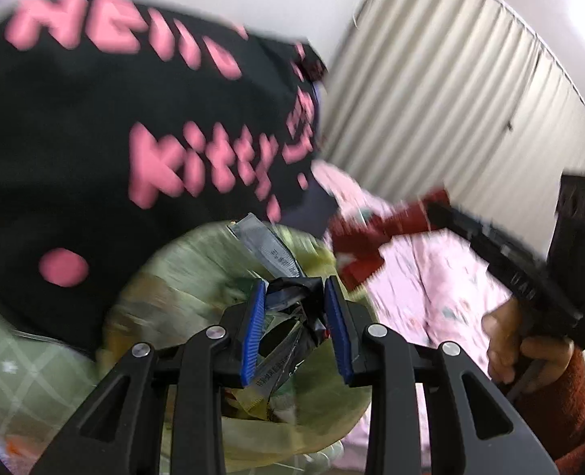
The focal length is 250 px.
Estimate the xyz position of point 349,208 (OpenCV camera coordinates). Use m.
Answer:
(0.267, -0.133, 1.136)

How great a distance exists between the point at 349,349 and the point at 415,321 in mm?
927

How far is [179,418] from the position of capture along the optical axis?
44 millimetres

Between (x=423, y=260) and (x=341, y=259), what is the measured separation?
1170 millimetres

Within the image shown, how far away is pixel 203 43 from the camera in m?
0.186

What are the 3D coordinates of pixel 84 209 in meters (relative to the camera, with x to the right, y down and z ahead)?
(-0.145, -0.018, 0.127)

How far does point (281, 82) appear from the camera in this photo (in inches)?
14.58

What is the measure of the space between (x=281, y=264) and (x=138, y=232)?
0.442ft

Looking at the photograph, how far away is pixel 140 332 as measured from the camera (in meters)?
0.140

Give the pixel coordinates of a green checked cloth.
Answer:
(21, 372)

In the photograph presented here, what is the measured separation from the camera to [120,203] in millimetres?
154

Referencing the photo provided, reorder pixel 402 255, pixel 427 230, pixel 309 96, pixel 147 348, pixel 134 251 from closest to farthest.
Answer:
1. pixel 147 348
2. pixel 427 230
3. pixel 134 251
4. pixel 309 96
5. pixel 402 255

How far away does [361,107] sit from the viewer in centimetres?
162.6

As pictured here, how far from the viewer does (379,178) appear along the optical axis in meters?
1.901

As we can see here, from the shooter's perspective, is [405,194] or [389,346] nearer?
[389,346]

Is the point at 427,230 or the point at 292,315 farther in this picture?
the point at 427,230

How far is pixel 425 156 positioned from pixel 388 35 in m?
0.986

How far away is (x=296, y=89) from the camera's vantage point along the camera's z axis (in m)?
0.413
